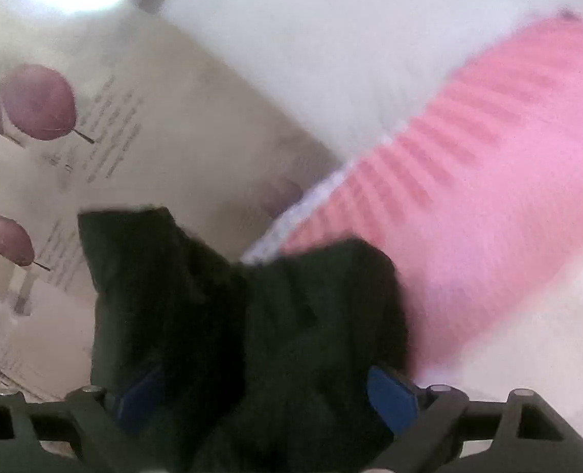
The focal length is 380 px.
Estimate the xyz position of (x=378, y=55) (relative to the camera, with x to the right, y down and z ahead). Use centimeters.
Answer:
(10.0, -20.8, 39.1)

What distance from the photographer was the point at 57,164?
44.4cm

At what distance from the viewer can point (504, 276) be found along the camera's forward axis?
6.74 inches

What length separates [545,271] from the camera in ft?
0.493

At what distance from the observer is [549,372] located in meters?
0.119

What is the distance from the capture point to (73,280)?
57.1cm

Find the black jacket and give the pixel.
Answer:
(240, 325)

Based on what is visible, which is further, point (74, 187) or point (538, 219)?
point (74, 187)

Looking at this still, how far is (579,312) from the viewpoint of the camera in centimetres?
12.3

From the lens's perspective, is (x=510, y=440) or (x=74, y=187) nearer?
(x=510, y=440)

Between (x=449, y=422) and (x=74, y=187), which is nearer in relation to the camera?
(x=449, y=422)

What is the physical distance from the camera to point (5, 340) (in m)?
0.706

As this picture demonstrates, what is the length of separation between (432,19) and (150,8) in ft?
1.049

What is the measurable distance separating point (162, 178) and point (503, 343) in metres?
0.430

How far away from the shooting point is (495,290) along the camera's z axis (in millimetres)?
171

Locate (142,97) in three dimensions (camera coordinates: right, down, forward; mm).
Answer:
(-175, -171, 409)

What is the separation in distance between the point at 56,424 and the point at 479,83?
0.394m

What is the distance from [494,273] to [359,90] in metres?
0.305
